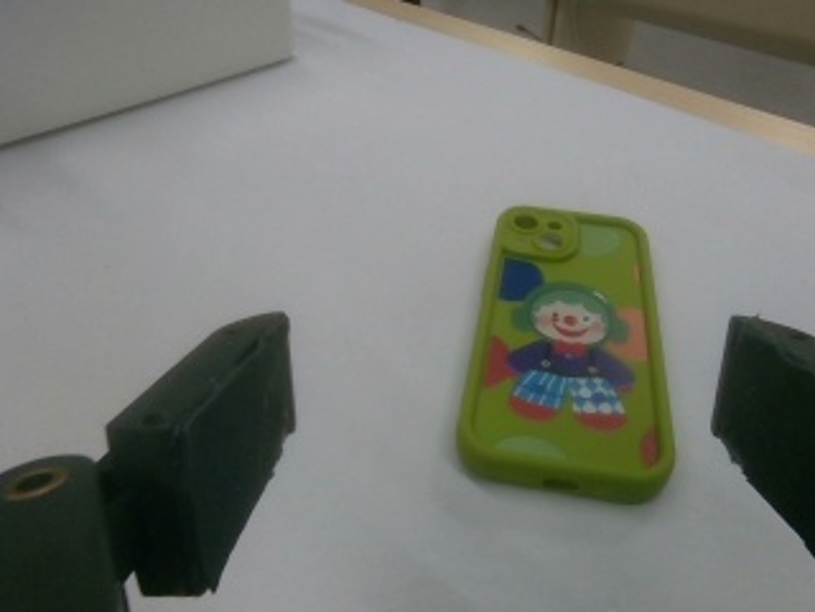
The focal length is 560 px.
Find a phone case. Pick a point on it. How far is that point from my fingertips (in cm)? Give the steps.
Where the fingertips would meet: at (496, 338), depth: about 11.2 cm
Phone case: at (564, 427), depth: about 19.3 cm
Forward = object depth - fingertip depth = 19.3 - 11.2 = 8.1 cm
Right of the fingertips: about 3.0 cm
Down from the fingertips: about 3.6 cm
Straight-line distance = sqrt(forward^2 + right^2 + down^2) = sqrt(8.1^2 + 3.0^2 + 3.6^2) = 9.4 cm
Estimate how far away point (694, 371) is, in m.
0.227
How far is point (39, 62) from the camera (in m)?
0.327
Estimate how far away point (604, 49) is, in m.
2.088
